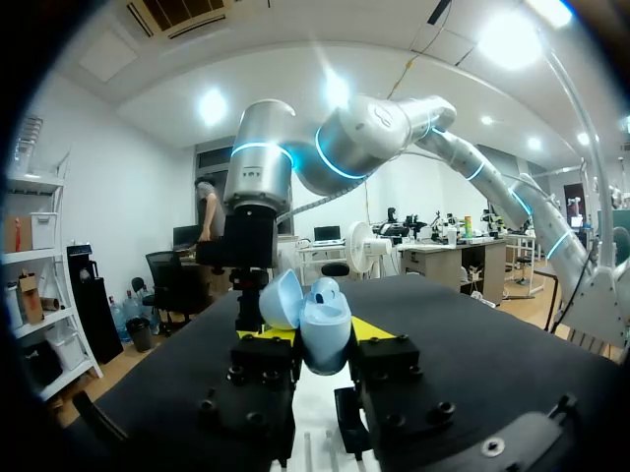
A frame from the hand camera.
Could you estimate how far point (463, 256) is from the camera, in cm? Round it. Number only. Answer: 169
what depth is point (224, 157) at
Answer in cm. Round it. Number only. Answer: 281
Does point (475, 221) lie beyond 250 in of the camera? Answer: No.
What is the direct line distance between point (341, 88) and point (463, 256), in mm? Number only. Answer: 2239
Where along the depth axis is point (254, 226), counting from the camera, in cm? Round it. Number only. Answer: 25
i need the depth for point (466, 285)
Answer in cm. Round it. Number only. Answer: 156
